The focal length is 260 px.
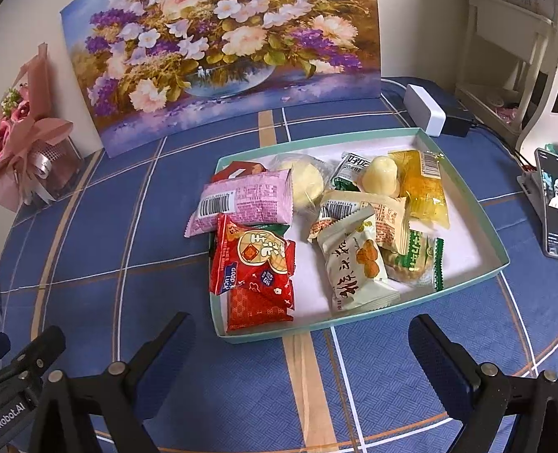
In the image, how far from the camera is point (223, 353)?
8.23 inches

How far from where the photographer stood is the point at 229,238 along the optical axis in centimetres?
20.3

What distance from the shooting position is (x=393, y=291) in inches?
6.92

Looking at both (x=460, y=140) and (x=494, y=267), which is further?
(x=460, y=140)

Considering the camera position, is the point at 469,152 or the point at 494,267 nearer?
the point at 494,267

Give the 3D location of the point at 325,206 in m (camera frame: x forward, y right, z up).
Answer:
(0.235, 0.044, 0.019)

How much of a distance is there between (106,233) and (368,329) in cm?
37.7

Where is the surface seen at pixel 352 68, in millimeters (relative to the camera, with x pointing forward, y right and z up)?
(384, 125, 290)

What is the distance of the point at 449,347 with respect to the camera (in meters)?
0.067

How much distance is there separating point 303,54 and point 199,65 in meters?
0.182

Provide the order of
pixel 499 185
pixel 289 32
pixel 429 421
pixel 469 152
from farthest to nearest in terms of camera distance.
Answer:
pixel 289 32, pixel 469 152, pixel 499 185, pixel 429 421

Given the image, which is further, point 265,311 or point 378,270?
point 265,311

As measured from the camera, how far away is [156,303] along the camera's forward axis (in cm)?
25.0

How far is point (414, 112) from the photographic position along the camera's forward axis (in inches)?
14.17

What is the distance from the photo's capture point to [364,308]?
0.190m

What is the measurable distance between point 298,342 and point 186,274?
0.464 ft

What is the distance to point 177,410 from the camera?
0.180 meters

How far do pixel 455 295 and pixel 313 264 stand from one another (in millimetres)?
148

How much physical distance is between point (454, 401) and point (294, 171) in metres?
0.243

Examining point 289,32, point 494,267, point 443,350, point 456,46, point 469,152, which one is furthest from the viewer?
point 456,46

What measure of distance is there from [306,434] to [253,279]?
5.56 inches

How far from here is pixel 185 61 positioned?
14.16 inches

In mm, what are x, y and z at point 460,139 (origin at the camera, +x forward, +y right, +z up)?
(330, 299, 153)
